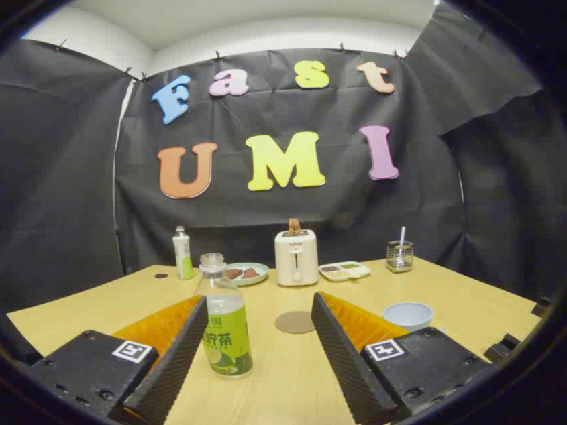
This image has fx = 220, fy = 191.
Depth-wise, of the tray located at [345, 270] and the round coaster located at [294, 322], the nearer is the round coaster.
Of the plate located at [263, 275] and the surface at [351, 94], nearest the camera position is the plate located at [263, 275].
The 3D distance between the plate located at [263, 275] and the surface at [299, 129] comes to 28.8 in.
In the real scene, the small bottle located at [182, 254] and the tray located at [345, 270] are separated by 21.0 in, point to point.
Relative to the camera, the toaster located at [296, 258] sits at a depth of 22.9 in.
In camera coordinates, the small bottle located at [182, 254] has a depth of 25.8 in.
